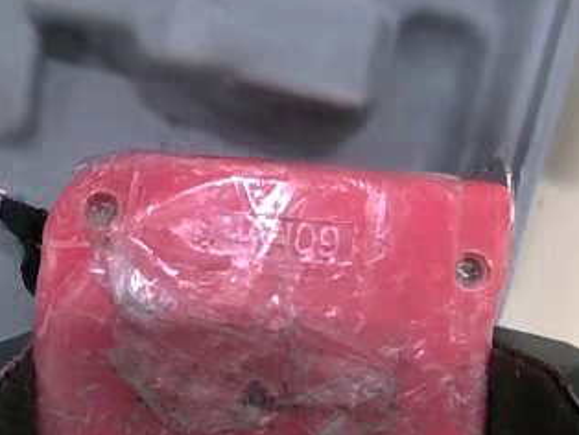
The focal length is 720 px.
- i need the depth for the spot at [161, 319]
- About 8.0 cm.
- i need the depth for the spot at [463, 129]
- About 11.0 cm.
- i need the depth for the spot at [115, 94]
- About 10.0 cm.
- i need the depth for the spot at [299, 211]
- About 8.5 cm.
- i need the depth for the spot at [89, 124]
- About 10.1 cm.
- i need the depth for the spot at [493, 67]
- About 10.8 cm.
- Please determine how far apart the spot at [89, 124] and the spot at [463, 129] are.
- About 5.4 cm.
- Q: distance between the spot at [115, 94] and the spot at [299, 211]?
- About 3.4 cm.
